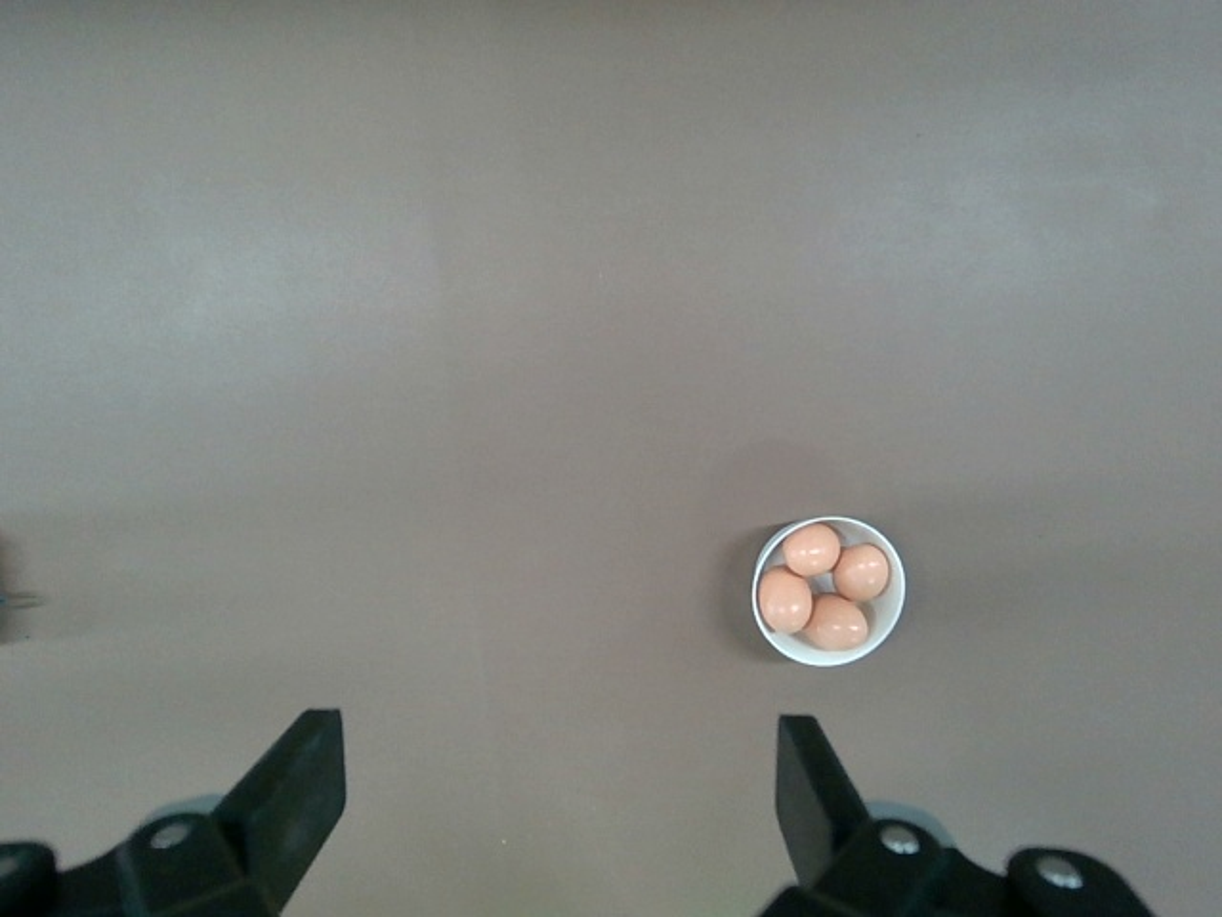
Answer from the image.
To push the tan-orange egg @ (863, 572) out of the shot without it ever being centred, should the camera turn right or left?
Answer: left
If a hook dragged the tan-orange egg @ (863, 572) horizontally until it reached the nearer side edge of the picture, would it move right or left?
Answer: right
